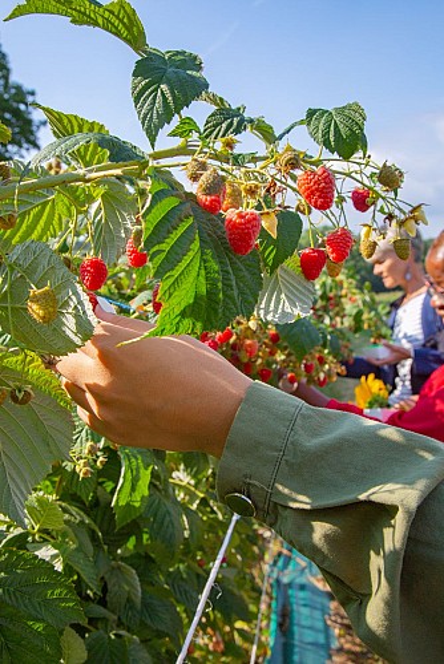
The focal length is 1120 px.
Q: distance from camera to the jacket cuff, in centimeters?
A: Around 85.6 cm.
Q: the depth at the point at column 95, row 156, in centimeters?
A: The point at column 95, row 156 sits about 94.3 cm away.
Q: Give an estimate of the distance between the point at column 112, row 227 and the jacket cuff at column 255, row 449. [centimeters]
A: Roughly 24.3 cm in a straight line.
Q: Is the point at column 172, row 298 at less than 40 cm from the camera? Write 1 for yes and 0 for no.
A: 0
